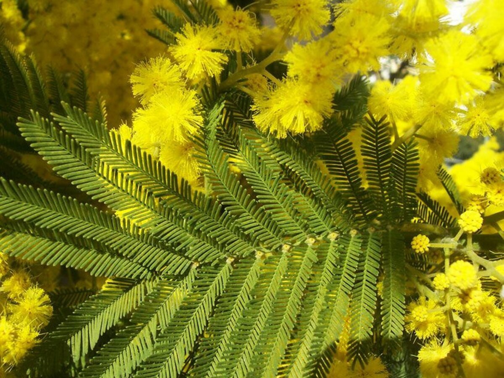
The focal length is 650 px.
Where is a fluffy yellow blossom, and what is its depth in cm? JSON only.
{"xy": [292, 109], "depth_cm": 14.3}
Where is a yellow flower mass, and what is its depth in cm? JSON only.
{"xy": [198, 52], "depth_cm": 14.7}
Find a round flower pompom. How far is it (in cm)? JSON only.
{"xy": [455, 67], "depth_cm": 12.9}
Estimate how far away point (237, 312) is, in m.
0.15
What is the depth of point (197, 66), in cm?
14.8
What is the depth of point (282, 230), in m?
0.15
